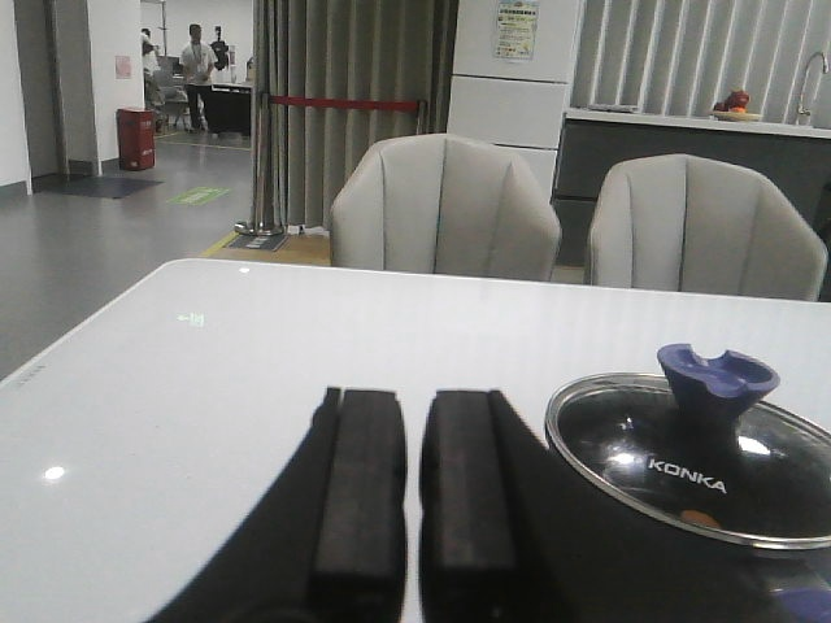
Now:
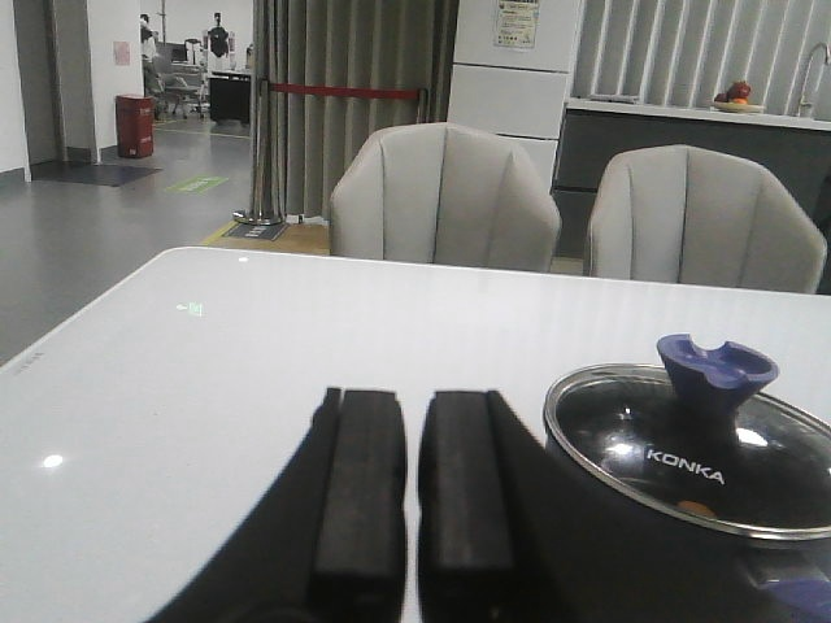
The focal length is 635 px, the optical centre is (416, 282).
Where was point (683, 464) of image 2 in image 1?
[685, 473]
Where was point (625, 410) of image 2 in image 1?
[626, 420]
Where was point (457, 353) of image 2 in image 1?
[458, 363]
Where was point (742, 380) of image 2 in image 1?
[742, 389]
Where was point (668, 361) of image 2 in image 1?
[668, 370]
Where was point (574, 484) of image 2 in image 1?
on the gripper
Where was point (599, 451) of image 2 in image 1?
[600, 461]
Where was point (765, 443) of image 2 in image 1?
[767, 452]
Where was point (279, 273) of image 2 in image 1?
[280, 284]
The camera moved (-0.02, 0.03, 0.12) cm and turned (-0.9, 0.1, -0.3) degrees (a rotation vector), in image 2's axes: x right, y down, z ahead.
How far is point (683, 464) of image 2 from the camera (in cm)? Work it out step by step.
Match in image 1: (685, 473)
Lens distortion: small
With the camera's turn undone = (685, 473) rotated by (0.9, -0.1, 0.3) degrees = (681, 463)
Shift in x = 681 − 683 = -2 px, too small to triangulate
Estimated depth ≈ 31.9 cm
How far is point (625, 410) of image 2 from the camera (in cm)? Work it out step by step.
Match in image 1: (626, 420)
Lens distortion: small
With the camera's turn undone = (626, 420) rotated by (0.9, -0.1, 0.3) degrees = (623, 411)
Shift in x = 623 − 625 = -2 px, too small to triangulate
Estimated depth ≈ 38.3 cm
